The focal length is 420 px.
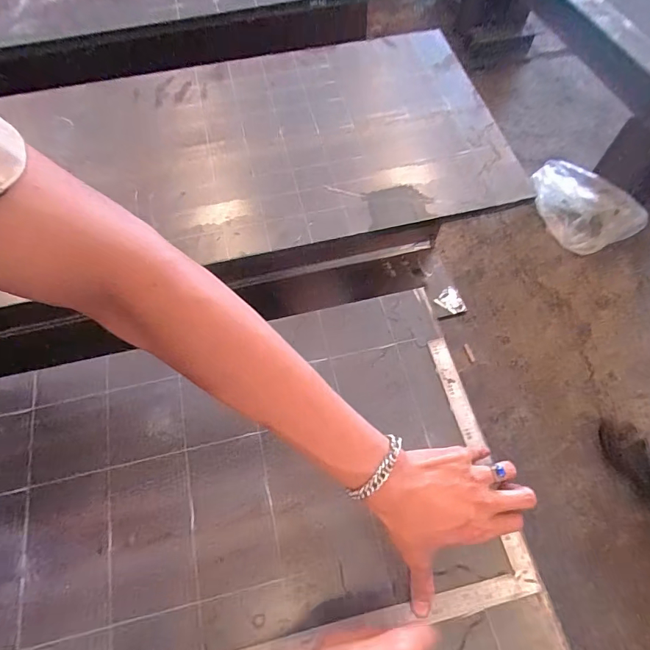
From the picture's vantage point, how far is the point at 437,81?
0.740 metres

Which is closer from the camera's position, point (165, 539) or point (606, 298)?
point (165, 539)

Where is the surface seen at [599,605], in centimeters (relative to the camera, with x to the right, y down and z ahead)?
(68.2, 69.7, 103.6)

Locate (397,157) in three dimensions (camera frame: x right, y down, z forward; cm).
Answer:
(11.4, -26.2, 65.4)

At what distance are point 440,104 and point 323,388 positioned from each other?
61.6 centimetres

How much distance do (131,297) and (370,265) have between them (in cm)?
83.4

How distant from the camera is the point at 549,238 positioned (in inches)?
61.34

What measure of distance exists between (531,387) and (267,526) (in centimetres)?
112.3

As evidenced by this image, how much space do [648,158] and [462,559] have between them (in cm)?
158.0

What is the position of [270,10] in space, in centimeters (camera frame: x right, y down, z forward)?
(-11.8, -67.5, 89.5)

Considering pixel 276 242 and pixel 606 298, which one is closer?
pixel 276 242

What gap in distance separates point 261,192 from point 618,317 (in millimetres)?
1352

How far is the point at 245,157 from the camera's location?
658mm

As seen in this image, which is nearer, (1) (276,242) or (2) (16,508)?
(2) (16,508)

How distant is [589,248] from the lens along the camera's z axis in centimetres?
150.2

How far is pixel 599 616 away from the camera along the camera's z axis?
1.026 m

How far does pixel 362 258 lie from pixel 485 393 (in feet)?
2.106

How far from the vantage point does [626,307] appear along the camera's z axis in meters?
1.425

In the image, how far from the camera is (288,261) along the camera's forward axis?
648mm

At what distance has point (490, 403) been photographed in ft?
4.289

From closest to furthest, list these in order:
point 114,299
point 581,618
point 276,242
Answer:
point 114,299, point 276,242, point 581,618

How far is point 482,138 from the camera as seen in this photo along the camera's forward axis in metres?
0.662

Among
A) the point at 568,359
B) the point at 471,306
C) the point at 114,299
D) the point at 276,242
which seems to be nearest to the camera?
the point at 114,299
